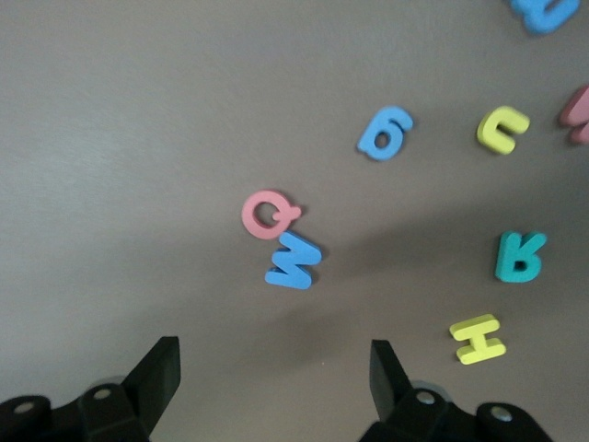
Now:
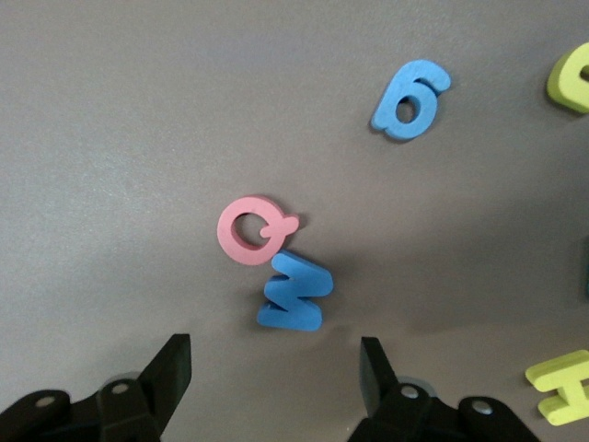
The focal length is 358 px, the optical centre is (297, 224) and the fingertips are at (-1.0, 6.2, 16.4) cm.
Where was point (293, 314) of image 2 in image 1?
[291, 276]
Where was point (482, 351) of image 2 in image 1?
[421, 312]
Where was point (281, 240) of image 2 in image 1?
[287, 223]
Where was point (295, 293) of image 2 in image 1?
[294, 261]
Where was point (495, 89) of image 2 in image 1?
[442, 132]
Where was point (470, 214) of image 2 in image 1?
[420, 215]
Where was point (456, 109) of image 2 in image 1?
[415, 142]
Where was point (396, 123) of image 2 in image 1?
[374, 148]
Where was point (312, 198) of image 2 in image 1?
[311, 195]
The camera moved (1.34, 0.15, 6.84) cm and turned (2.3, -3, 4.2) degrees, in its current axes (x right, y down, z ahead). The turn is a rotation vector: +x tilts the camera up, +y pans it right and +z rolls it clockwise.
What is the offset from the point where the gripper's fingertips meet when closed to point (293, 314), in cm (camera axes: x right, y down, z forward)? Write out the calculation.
In image 1: (291, 276)
Lens distortion: small
With the camera's turn undone = (291, 276) rotated by (-2.3, 3, -4.2) degrees = (314, 290)
Parallax in y = 290 - 314 = -24 px
Pixels from centre = 290 - 224 = 66 px
Depth = (focal length * move down - pixels from centre * move ahead) / parallax = (358 * 0.15 - 66 * 6.84) / (-24) = (53.7 - 451.44) / (-24) = -397.74 / (-24) = 16.6 cm
Right of the camera = (x - centre x) * depth / focal length = (293 - 297) * 16.6 / 358 = -0.2 cm
Down from the camera = (y - centre y) * depth / focal length = (314 - 224) * 16.6 / 358 = 4.2 cm
From the fingertips = (right, down, depth) - fingertips = (-0.2, 4.2, 16.6) - (-1.0, 6.2, 16.4) = (0.8, -2.0, 0.2) cm
Between the fingers? no
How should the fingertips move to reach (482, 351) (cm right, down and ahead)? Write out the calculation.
In image 1: (421, 312)
Lens distortion: small
With the camera's turn undone = (421, 312) rotated by (-2.3, 3, -4.2) degrees = (451, 319)
Parallax in y = 319 - 351 = -32 px
Pixels from centre = 319 - 224 = 95 px
Depth = (focal length * move down - pixels from centre * move ahead) / parallax = (358 * 0.15 - 95 * 6.84) / (-32) = (53.7 - 649.8) / (-32) = -596.1 / (-32) = 18.6 cm
Right of the camera = (x - centre x) * depth / focal length = (482 - 297) * 18.6 / 358 = 9.6 cm
Down from the camera = (y - centre y) * depth / focal length = (351 - 224) * 18.6 / 358 = 6.6 cm
From the fingertips = (right, down, depth) - fingertips = (9.6, 6.6, 18.6) - (-1.0, 6.2, 16.4) = (10.6, 0.4, 2.2) cm
Between the fingers? no
